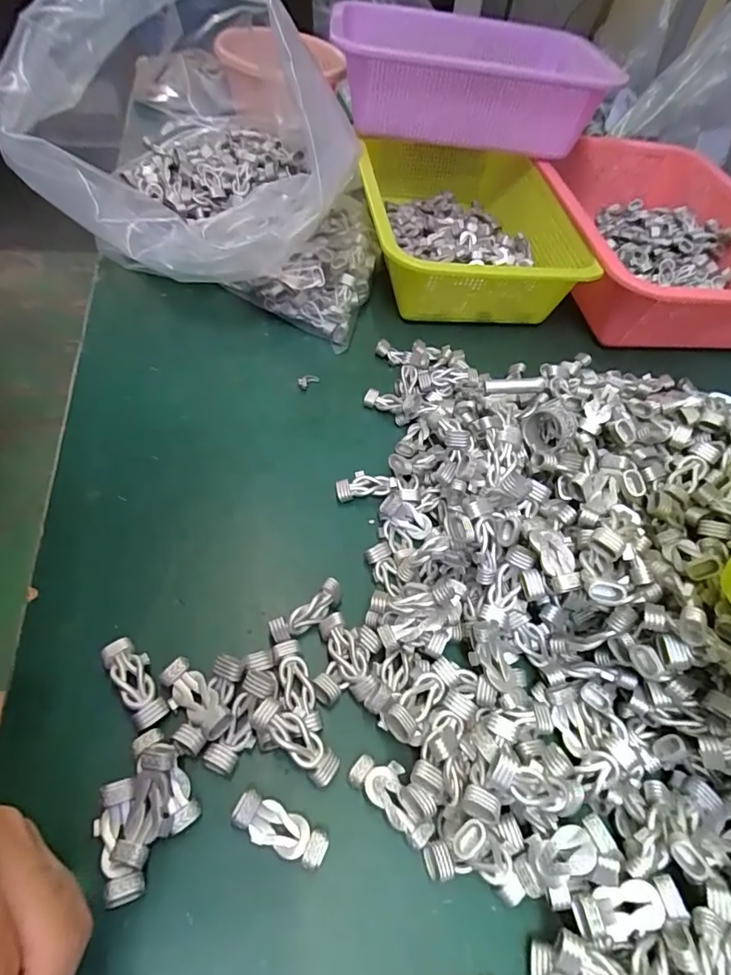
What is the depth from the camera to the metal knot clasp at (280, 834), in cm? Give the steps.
Edge pixels: (234, 807), (325, 855)
Actual size across the view ≈ 4.5 cm
Apparent size = √((325 - 234)² + (855 - 807)²) = 103 px
Focal length ≈ 500 px
Depth = focal length × actual size / apparent size = 500 × 4.5 / 103 = 21.8 cm
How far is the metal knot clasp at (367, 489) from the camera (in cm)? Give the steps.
Edge pixels: (335, 490), (396, 480)
Actual size across the view ≈ 4.1 cm
Apparent size = √((396 - 335)² + (490 - 480)²) = 62 px
Depth = focal length × actual size / apparent size = 500 × 4.1 / 62 = 33.1 cm
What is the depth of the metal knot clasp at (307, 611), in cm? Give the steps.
Edge pixels: (271, 640), (340, 588)
Actual size across the view ≈ 4.7 cm
Apparent size = √((340 - 271)² + (640 - 588)²) = 86 px
Depth = focal length × actual size / apparent size = 500 × 4.7 / 86 = 27.3 cm
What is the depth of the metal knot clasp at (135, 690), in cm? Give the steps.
Edge pixels: (115, 640), (157, 724)
Actual size across the view ≈ 4.6 cm
Apparent size = √((157 - 115)² + (724 - 640)²) = 94 px
Depth = focal length × actual size / apparent size = 500 × 4.6 / 94 = 24.5 cm
